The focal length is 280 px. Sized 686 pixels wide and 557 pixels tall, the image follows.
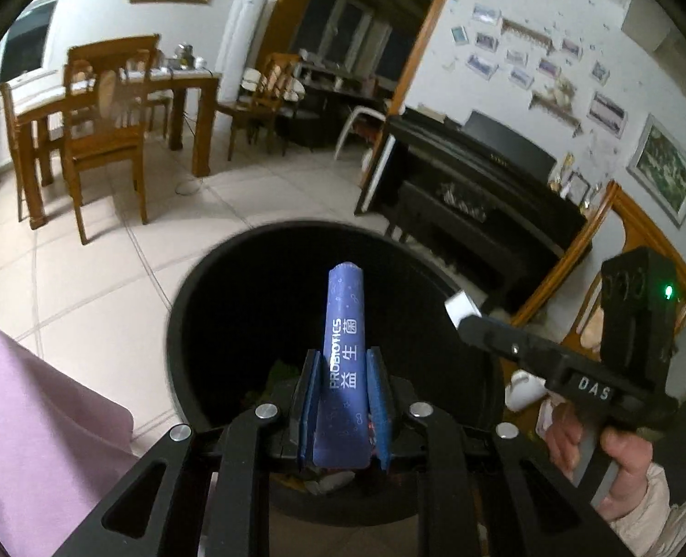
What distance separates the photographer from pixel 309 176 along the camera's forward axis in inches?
95.20

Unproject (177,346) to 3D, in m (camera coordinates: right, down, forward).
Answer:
(-0.092, 0.037, 0.135)

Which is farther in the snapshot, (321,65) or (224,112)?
(321,65)

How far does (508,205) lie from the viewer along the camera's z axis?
125.5cm

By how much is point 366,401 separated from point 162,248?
146.8 cm

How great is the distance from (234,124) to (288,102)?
58.7 centimetres

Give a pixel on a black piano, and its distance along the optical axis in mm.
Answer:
(478, 179), 1322 mm

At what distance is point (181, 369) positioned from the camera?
0.127 meters

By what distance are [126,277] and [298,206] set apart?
124.4 cm

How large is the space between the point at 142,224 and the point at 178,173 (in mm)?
744

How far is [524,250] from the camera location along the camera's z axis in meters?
1.280

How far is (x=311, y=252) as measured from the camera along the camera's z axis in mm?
317

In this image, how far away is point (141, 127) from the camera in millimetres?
1016

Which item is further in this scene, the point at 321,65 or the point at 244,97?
the point at 321,65

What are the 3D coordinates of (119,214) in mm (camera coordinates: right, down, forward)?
(-1349, -401, 1297)

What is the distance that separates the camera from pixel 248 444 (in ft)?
0.212

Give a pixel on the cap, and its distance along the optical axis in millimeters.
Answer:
(460, 303), 210 millimeters

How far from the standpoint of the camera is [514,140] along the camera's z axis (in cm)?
127.8

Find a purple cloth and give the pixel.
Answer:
[42,431]

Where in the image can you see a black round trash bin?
(189, 303)

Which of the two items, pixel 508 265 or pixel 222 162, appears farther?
pixel 222 162
